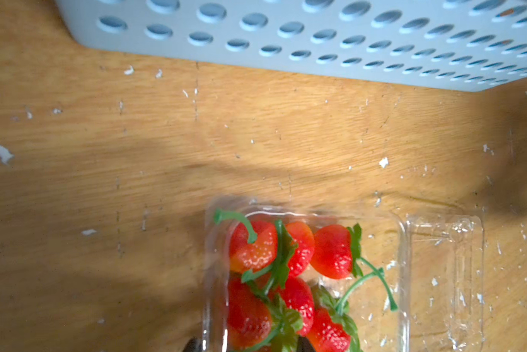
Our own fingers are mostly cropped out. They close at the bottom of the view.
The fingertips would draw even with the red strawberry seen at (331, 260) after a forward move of 37 mm.
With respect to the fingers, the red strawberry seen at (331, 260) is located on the right.
